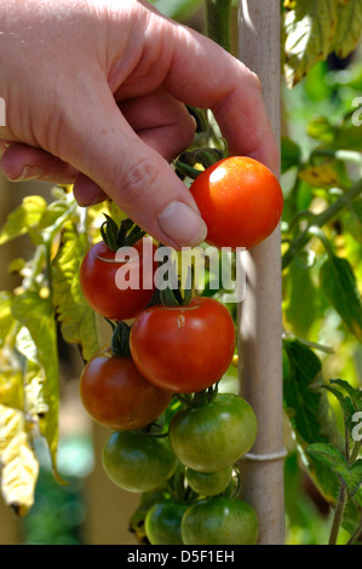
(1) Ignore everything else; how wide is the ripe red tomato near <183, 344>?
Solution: 3.6 cm.
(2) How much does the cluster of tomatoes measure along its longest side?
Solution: 13.1 cm.
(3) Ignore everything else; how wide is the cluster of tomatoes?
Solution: 5.6 cm.
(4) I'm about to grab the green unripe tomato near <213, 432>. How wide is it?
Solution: 3.2 cm.
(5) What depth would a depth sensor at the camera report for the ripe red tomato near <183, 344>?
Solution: 36.9 cm.
